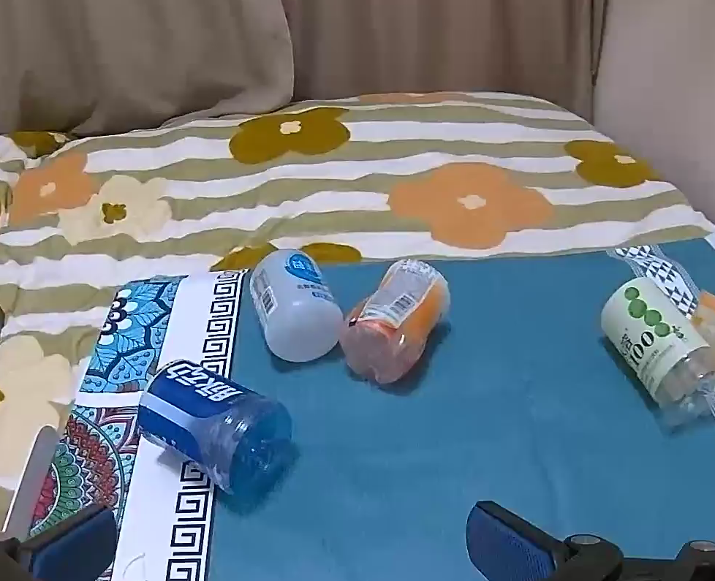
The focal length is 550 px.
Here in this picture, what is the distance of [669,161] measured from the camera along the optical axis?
119.4 cm

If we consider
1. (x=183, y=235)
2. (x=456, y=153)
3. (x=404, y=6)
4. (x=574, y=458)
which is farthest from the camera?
(x=404, y=6)

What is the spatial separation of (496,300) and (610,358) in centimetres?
11.7

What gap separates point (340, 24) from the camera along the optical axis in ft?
4.604

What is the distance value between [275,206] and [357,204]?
0.497 feet

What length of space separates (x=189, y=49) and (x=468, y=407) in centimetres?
129.8

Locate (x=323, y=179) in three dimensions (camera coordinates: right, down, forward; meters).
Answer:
(-0.062, -0.216, 1.045)

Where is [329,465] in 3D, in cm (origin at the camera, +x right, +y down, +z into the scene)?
(-1.8, 11.8, 35.4)

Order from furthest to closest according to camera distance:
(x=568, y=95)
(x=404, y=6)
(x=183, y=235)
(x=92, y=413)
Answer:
1. (x=568, y=95)
2. (x=404, y=6)
3. (x=183, y=235)
4. (x=92, y=413)

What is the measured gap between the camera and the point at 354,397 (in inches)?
15.79

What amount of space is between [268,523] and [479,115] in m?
1.159

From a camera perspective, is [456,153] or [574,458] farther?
[456,153]

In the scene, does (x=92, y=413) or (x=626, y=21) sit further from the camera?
(x=626, y=21)

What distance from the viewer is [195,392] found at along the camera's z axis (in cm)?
32.7

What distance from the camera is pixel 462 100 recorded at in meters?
1.360

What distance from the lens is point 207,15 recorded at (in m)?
1.262

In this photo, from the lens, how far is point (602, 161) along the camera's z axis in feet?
3.581

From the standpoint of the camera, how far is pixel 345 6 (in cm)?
137.5

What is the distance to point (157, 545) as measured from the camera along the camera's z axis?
0.305m

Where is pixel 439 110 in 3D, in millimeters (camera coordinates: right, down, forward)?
(203, -440, 1270)

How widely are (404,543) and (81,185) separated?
112.1 cm

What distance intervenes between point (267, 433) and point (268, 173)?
83.0cm
